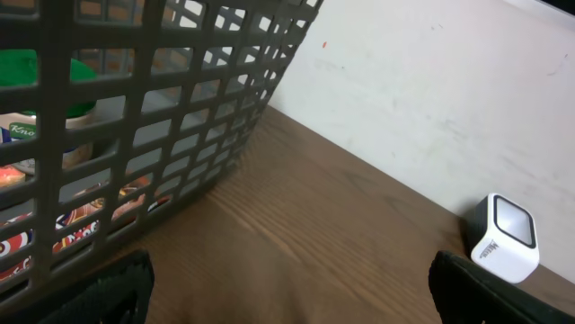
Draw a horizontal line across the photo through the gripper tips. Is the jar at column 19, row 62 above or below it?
above
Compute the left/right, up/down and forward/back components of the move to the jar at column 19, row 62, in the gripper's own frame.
left: 207 millimeters, up: 43 millimeters, forward: 161 millimeters
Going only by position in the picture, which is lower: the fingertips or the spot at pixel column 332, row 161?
the fingertips
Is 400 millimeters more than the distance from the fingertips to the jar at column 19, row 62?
yes
